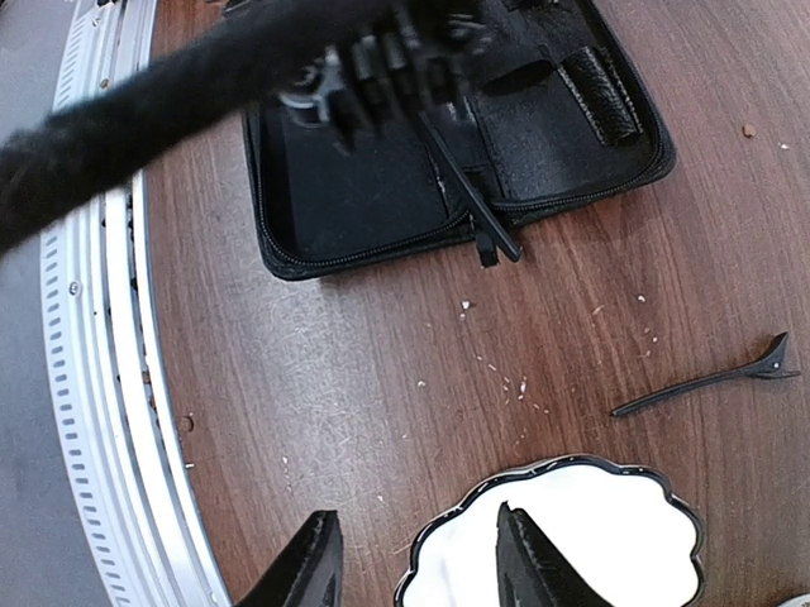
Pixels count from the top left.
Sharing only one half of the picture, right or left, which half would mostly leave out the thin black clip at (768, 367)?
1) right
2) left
2
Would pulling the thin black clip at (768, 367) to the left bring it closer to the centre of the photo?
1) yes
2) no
1
